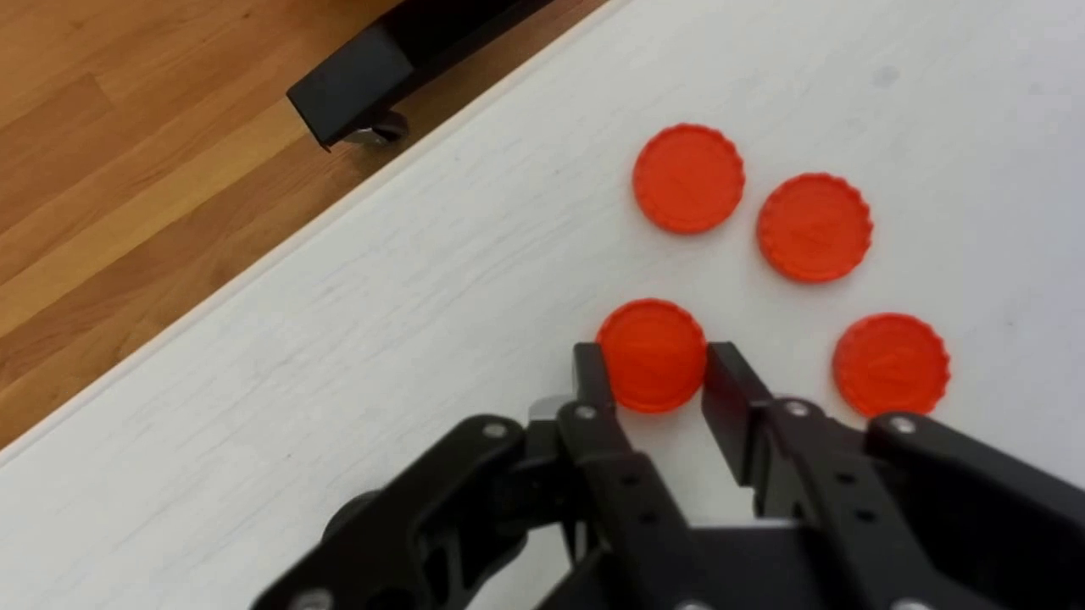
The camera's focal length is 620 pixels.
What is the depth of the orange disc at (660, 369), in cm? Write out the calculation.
Actual size ≈ 3.2 cm
Opposite edges: (638, 299), (673, 410)
Apparent size = sqrt((673 - 638)^2 + (410 - 299)^2) = 116 px
Depth = focal length * actual size / apparent size = 620 * 3.2 / 116 = 17.1 cm
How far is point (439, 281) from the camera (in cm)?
18.0
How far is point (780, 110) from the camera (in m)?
0.181
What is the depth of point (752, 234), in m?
0.180
